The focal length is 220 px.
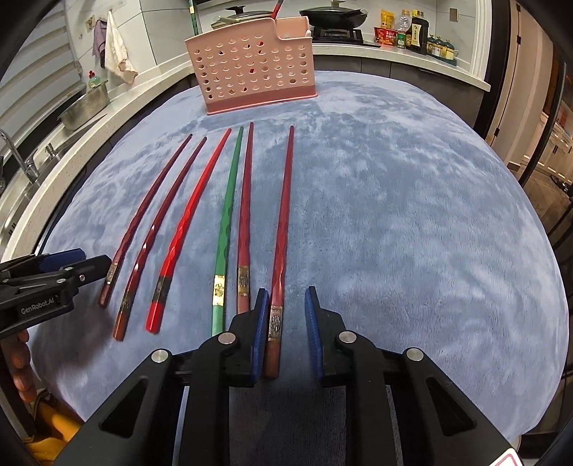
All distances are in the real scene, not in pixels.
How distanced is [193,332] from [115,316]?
7.7 centimetres

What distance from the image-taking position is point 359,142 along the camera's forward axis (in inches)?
8.00

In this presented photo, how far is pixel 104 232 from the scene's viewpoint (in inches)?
6.98

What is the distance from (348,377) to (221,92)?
382 mm

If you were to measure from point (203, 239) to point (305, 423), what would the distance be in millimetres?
137

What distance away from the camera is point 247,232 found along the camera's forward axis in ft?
0.50

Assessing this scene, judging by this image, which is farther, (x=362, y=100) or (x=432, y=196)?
(x=362, y=100)

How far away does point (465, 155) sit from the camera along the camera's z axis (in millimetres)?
184

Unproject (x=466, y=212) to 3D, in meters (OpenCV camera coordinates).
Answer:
(0.150, -0.024, 0.141)

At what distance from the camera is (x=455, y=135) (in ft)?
0.68

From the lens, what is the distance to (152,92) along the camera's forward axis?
0.47 meters

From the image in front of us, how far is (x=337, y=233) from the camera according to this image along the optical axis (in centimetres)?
14.6

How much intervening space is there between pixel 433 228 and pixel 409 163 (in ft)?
0.25

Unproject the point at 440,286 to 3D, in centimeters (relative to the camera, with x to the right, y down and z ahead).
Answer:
(9.6, 2.8, 11.4)

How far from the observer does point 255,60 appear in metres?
0.24

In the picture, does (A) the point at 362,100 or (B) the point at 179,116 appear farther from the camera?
(B) the point at 179,116

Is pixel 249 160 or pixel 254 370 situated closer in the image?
pixel 254 370
